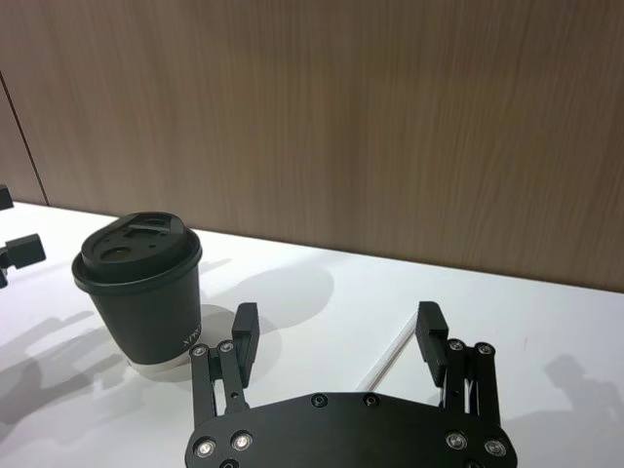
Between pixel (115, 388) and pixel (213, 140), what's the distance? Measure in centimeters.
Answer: 27.9 centimeters
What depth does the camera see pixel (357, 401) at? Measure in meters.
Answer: 0.115 meters
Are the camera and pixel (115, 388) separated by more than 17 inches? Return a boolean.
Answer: false
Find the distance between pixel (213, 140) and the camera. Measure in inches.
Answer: 17.7 inches
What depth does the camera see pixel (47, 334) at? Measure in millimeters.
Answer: 339 millimeters
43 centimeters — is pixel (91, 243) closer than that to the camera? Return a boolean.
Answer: true
